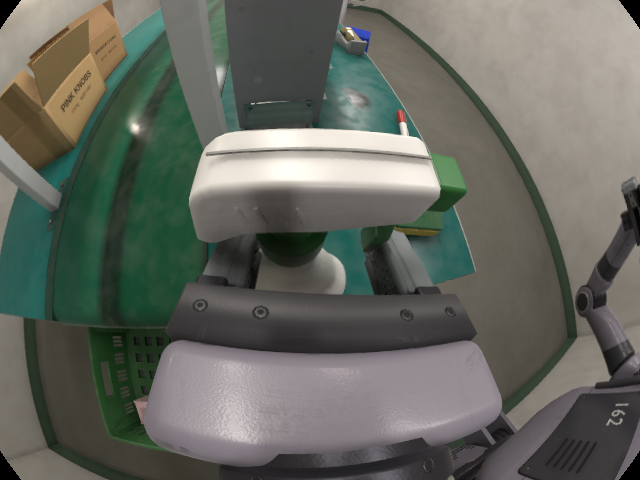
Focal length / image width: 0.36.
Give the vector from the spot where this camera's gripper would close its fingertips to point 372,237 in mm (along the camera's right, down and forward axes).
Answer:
(29, 12, -43)

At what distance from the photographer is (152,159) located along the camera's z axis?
0.355m

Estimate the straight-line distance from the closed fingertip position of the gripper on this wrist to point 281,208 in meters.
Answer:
0.089

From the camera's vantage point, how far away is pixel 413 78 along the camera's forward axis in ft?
6.448

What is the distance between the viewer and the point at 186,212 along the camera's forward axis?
0.328 metres

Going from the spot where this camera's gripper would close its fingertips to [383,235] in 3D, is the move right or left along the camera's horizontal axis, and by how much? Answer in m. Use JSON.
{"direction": "right", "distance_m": 0.032}

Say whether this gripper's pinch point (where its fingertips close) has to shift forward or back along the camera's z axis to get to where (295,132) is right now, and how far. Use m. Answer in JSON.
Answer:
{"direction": "back", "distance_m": 0.090}

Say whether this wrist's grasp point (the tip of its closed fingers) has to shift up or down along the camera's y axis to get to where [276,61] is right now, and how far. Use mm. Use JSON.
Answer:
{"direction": "up", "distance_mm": 264}

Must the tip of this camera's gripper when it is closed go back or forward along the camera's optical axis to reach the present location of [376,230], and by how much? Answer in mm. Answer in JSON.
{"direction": "back", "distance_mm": 53}

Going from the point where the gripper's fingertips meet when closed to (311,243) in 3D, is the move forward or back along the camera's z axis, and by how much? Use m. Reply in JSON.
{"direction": "back", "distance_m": 0.058}

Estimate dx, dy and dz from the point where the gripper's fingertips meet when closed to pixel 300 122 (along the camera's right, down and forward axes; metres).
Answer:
(-0.035, -0.220, 0.264)

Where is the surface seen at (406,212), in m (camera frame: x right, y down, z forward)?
(0.027, -0.009, 0.069)

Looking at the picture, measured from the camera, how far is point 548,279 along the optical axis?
131.4 cm

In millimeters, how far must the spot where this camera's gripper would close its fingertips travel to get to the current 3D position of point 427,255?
278

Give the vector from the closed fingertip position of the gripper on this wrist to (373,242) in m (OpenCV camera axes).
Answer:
(0.029, 0.015, -0.043)

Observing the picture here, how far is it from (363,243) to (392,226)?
0.104ft

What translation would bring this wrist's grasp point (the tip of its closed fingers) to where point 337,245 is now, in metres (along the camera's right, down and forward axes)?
(0.029, 0.022, 0.189)

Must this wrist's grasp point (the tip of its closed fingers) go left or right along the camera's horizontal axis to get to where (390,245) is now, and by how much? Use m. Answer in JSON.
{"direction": "right", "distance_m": 0.039}
